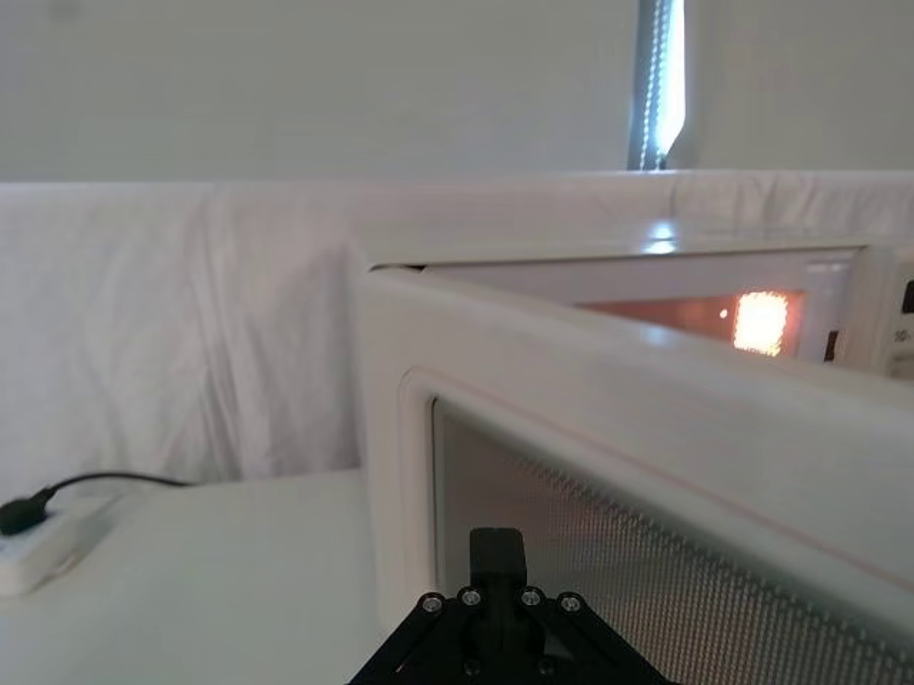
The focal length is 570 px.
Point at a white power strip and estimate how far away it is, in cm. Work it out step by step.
Location: (36, 555)
Edge pixels: (41, 524), (66, 567)
Span in pixels = √((66 - 41)² + (567 - 524)²) = 50 px
Real span ≈ 4.1 cm
Distance = focal length × real span / span in pixels = 570 × 4.1 / 50 = 46.7 cm
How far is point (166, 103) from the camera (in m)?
0.72
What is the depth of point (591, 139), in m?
0.88
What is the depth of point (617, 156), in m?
0.89
